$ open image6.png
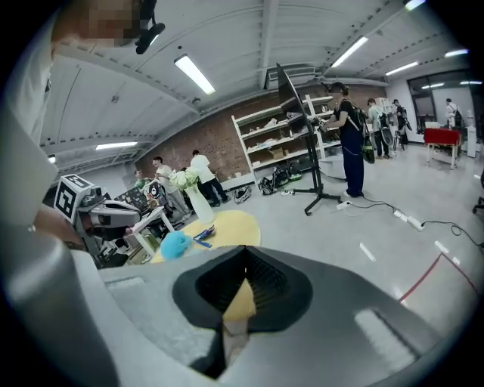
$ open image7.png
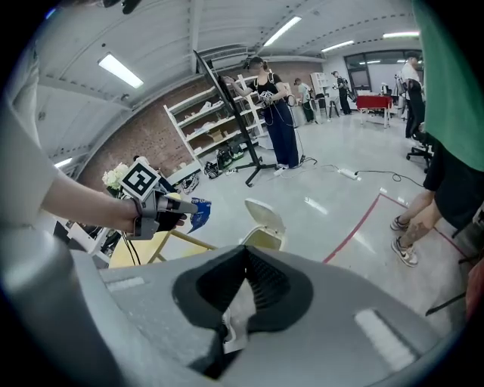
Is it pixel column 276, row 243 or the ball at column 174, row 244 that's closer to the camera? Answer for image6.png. The nearer one is the ball at column 174, row 244.
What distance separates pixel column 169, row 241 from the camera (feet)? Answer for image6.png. Close to 1.4 feet.
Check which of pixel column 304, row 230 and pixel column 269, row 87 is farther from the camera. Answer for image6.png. Looks like pixel column 269, row 87.
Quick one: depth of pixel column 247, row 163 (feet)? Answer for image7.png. It's roughly 8.1 feet from the lens.
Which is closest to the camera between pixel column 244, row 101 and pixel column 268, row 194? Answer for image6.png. Going with pixel column 268, row 194.
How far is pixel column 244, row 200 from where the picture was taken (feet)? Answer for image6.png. 8.5 feet, roughly.
